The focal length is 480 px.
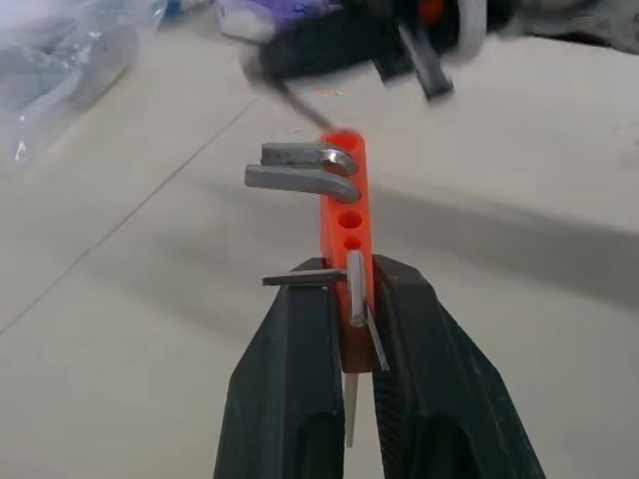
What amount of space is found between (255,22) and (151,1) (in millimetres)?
114

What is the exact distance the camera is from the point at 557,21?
230 mm

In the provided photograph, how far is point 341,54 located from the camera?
0.690 ft

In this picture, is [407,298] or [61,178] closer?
[407,298]

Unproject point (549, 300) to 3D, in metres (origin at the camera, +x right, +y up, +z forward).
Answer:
(0.133, -0.036, 0.278)

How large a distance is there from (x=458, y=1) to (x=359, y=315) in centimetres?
16.9

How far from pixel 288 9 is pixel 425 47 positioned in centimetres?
40.8

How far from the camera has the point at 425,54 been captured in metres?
0.202

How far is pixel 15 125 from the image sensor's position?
1.138 ft

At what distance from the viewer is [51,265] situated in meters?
0.280

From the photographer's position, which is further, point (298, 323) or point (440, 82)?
point (440, 82)

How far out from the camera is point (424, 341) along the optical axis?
69 mm

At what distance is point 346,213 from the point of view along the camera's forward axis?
0.094 m

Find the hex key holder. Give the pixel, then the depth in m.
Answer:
(342, 198), 0.094 m

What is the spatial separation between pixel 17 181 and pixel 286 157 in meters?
0.328

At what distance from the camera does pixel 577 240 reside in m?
0.321

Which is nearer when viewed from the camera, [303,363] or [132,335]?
[303,363]

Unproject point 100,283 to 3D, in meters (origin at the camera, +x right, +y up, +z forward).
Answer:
(-0.127, -0.026, 0.271)
